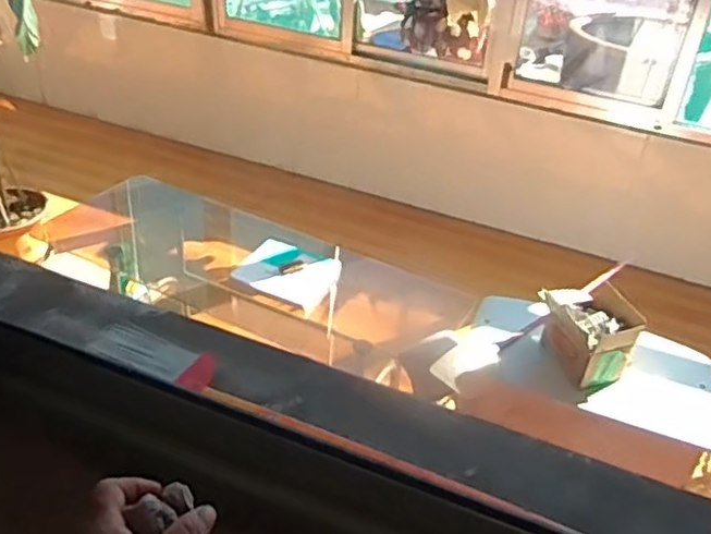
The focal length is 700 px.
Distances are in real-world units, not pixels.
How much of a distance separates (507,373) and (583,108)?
1663 millimetres

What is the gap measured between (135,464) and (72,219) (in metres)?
2.092

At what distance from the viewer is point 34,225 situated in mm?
2408

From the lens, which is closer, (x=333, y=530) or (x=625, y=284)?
(x=333, y=530)

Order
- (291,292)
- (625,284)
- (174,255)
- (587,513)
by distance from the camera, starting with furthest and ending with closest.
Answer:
(625,284), (174,255), (291,292), (587,513)

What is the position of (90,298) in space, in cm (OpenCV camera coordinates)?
(-37.4, 4.4, 99.5)

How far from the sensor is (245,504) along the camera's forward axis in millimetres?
745

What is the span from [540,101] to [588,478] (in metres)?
2.177

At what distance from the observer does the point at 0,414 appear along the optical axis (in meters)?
0.870

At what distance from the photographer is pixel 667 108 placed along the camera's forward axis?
243.2 centimetres

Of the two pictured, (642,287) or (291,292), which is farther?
(642,287)

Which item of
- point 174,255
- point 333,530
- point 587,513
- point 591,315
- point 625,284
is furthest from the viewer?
point 625,284

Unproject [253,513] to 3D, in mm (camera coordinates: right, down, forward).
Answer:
(-108, 260, 737)

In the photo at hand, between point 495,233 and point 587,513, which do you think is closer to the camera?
point 587,513

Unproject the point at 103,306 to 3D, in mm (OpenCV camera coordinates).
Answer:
(-354, 56, 988)

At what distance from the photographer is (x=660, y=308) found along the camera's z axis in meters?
2.500

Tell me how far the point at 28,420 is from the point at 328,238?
2140 mm

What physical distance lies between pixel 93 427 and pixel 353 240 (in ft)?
7.103

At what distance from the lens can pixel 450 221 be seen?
9.216 feet

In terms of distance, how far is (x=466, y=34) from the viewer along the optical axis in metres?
2.800

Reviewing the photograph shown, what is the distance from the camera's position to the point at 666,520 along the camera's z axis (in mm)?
773

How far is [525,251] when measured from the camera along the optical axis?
265.0 cm

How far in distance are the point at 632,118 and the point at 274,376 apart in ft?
6.578
